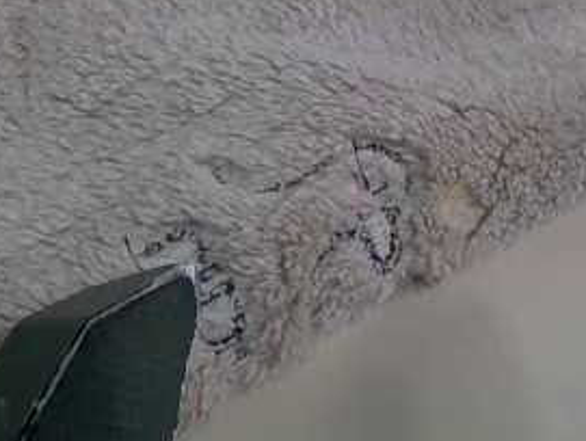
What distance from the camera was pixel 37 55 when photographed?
5.34 inches

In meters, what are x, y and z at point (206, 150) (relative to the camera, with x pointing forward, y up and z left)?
(0.127, 0.010, 0.012)

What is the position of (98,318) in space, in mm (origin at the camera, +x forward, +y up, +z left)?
(78, -9, 17)

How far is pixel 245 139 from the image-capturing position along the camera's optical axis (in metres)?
0.129

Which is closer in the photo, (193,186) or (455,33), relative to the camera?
(193,186)

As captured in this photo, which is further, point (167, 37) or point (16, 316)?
point (167, 37)

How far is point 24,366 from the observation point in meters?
0.072

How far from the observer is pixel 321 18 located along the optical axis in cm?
15.2

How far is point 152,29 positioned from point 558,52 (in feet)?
0.241

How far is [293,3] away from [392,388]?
70 millimetres

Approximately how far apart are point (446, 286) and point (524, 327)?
14mm

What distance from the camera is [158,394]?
89 mm

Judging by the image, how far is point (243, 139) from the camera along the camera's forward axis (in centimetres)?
12.9

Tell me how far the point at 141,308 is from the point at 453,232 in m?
0.064

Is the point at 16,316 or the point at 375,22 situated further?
the point at 375,22

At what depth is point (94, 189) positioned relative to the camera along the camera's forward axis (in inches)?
4.62

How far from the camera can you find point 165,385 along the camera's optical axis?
0.090 metres

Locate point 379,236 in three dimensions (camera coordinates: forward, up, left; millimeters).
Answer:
(128, -2, -13)

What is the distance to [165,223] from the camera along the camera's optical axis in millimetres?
115

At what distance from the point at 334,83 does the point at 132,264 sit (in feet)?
0.154
